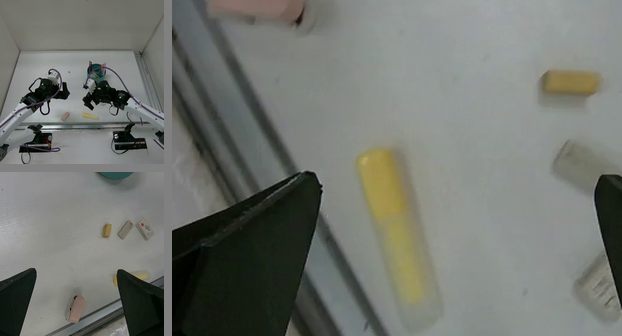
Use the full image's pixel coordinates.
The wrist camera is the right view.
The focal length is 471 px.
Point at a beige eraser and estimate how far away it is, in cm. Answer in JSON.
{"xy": [570, 82], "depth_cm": 29.7}
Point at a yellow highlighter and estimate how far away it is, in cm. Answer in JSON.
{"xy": [394, 233], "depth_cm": 30.5}
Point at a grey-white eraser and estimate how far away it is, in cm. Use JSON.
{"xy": [584, 161], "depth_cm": 30.5}
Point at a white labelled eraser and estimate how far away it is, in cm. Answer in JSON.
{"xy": [598, 286], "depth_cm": 29.5}
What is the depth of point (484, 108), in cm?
31.6
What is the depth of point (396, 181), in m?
0.310
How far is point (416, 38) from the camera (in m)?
0.319
